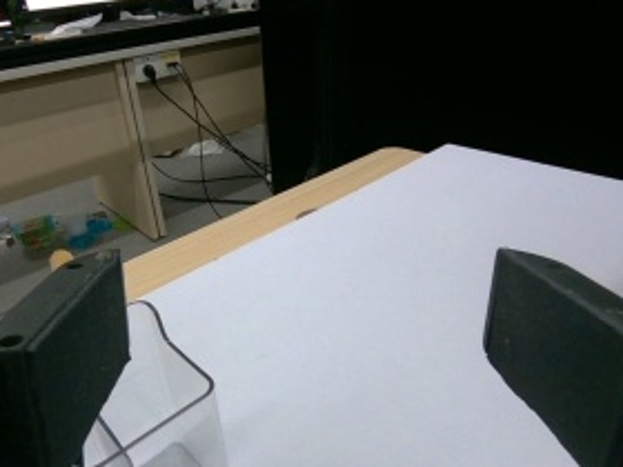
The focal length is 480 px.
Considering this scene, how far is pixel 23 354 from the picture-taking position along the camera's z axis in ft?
0.20

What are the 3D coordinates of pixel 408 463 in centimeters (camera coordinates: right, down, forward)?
(5.1, 12.2, 25.8)

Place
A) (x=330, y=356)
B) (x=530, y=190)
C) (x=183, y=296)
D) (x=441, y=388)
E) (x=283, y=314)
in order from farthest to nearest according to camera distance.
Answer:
(x=530, y=190) > (x=183, y=296) > (x=283, y=314) > (x=330, y=356) > (x=441, y=388)

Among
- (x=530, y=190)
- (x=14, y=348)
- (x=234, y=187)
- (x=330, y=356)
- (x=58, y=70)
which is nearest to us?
(x=14, y=348)

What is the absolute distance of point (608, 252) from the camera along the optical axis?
39.0cm

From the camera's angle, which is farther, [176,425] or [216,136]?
[216,136]

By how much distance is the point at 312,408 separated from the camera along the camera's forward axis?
0.30 meters

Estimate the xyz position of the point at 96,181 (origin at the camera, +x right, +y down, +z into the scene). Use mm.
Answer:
(-758, -185, 1646)

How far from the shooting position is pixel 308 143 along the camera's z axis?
163.8cm

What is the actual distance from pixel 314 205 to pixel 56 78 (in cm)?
118.6

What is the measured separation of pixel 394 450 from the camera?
10.46 inches

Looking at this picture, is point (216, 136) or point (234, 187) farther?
point (234, 187)

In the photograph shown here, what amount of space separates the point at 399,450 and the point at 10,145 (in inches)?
58.05

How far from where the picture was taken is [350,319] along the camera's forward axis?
37.0 cm

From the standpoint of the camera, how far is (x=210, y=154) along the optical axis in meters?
2.64

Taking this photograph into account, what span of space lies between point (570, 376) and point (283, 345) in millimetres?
288

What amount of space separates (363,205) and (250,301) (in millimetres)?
178

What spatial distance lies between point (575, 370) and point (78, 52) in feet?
5.09

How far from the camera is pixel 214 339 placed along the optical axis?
1.223ft

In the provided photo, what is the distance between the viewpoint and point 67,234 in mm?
1960

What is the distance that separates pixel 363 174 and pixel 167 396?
45.2 centimetres

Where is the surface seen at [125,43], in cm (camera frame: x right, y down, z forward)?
(-54.2, -55.4, 137.0)

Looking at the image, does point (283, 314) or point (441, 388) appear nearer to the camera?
point (441, 388)
